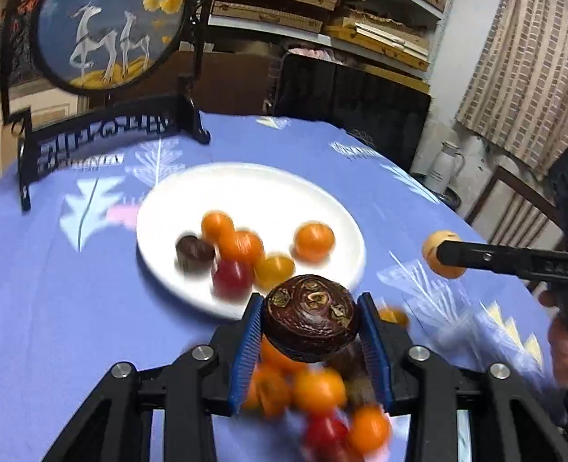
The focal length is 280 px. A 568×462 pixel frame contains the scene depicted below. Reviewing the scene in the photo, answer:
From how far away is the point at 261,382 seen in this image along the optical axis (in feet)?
0.556

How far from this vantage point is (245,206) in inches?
14.77

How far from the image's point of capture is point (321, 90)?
123.1 cm

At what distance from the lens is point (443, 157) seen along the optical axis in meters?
1.336

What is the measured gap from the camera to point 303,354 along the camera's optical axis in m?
0.104

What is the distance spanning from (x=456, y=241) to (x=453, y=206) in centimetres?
148.6

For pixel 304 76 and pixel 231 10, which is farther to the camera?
pixel 304 76

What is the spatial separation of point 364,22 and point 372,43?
176mm

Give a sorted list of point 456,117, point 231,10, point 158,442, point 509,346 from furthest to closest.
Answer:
point 456,117 → point 231,10 → point 509,346 → point 158,442

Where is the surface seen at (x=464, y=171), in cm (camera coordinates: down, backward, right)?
(-36.1, -137.0, 106.0)

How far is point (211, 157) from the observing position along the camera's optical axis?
49.8 cm

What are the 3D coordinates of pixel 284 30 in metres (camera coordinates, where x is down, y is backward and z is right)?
(-0.962, -1.083, -0.021)

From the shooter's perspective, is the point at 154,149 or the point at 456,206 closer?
the point at 154,149

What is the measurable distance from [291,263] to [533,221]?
0.842 metres

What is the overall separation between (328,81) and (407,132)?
64.8 centimetres

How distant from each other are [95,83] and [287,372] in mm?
503

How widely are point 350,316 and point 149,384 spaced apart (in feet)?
0.261

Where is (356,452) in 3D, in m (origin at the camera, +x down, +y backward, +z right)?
(0.151, -0.140, 0.045)

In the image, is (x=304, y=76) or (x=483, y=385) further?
(x=304, y=76)

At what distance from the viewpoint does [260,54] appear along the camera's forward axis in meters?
1.163

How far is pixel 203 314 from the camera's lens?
23.9 cm

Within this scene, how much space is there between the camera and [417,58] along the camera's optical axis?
1307 millimetres

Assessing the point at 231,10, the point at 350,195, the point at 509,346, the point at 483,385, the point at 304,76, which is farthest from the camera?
the point at 304,76
